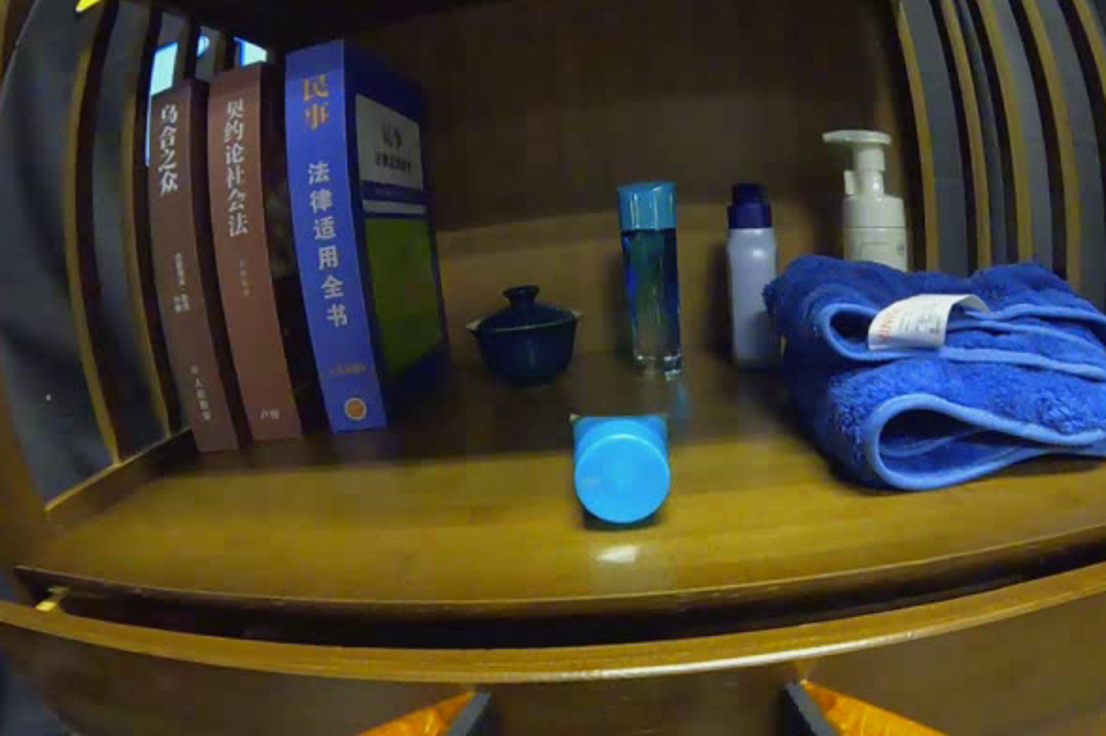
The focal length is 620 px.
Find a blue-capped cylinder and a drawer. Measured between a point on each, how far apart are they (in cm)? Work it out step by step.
Blue-capped cylinder: pixel (620, 467), depth ≈ 20.8 cm
Drawer: pixel (636, 704), depth ≈ 13.1 cm
Difference in the image plane ≈ 6.0 cm
Depth difference = 20.8 - 13.1 = 7.7 cm
Straight-line distance = sqrt(difference in the image plane^2 + depth difference^2) = sqrt(6.0^2 + 7.7^2) = 9.8 cm
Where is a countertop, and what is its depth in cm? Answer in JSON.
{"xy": [469, 523], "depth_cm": 22.6}
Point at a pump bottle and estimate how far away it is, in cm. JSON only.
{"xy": [871, 202], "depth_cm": 40.4}
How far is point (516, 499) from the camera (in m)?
0.24
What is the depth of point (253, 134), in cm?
27.2
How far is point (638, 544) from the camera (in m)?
0.20
